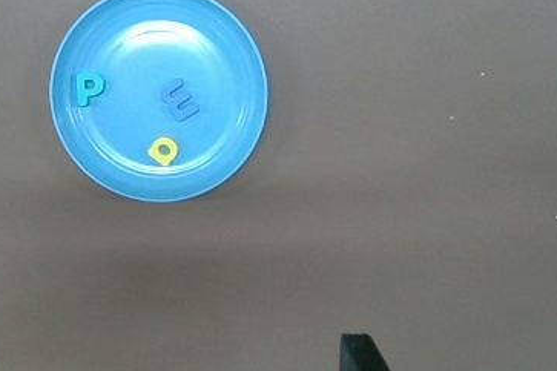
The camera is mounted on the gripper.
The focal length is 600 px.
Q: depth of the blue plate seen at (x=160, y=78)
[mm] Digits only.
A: 556
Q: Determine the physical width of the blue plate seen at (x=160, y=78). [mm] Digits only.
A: 197
